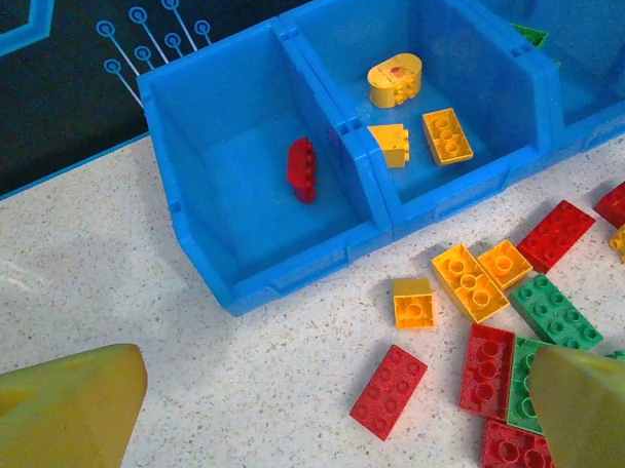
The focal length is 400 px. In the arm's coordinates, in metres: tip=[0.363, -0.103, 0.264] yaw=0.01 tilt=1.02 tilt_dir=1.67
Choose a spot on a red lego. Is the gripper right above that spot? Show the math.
Red lego: pixel (377, 408)
Going straight down, the gripper lands at: (380, 430)
Error right in the picture ≈ -0.001 m
Error up in the picture ≈ 0.014 m
Picture right, in the arm's axes = (cos(yaw), sin(yaw)) = (cos(0.01), sin(0.01)) = (1.000, 0.010)
Picture up, in the arm's axes = (-sin(yaw), cos(yaw)) = (-0.010, 1.000)
Move = error right · picture right + error up · picture up = -0.001 · (1.000, 0.010) + 0.014 · (-0.010, 1.000) = (-0.001, 0.014) m
Goal = tip + move = (0.363, -0.103) + (-0.001, 0.014) = (0.362, -0.089) m
Length of the move = √((-0.001)² + 0.014²) = 0.014 m
Lined up (within 0.02 m)? 0.014 < 0.02, so yes
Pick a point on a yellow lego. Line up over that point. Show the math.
Yellow lego: pixel (474, 293)
Going straight down, the gripper lands at: (380, 430)
Error right in the picture ≈ 0.083 m
Error up in the picture ≈ 0.101 m
Picture right, in the arm's axes = (cos(yaw), sin(yaw)) = (cos(0.01), sin(0.01)) = (1.000, 0.010)
Picture up, in the arm's axes = (-sin(yaw), cos(yaw)) = (-0.010, 1.000)
Move = error right · picture right + error up · picture up = 0.083 · (1.000, 0.010) + 0.101 · (-0.010, 1.000) = (0.082, 0.102) m
Goal = tip + move = (0.363, -0.103) + (0.082, 0.102) = (0.445, -0.001) m
Length of the move = √(0.082² + 0.102²) = 0.131 m
Lined up already (within 0.02 m)? 0.131 ≥ 0.02, so no
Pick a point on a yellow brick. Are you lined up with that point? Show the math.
Yellow brick: pixel (412, 293)
Going straight down, the gripper lands at: (380, 430)
Error right in the picture ≈ 0.032 m
Error up in the picture ≈ 0.099 m
Picture right, in the arm's axes = (cos(yaw), sin(yaw)) = (cos(0.01), sin(0.01)) = (1.000, 0.010)
Picture up, in the arm's axes = (-sin(yaw), cos(yaw)) = (-0.010, 1.000)
Move = error right · picture right + error up · picture up = 0.032 · (1.000, 0.010) + 0.099 · (-0.010, 1.000) = (0.031, 0.099) m
Goal = tip + move = (0.363, -0.103) + (0.031, 0.099) = (0.394, -0.004) m
Length of the move = √(0.031² + 0.099²) = 0.104 m
Lined up (within 0.02 m)? 0.104 ≥ 0.02, so no
